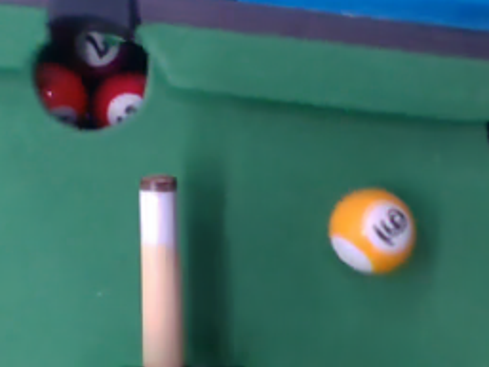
> What's the pool ball near (373, 232)'s width?
Probably around 1.0 inches.
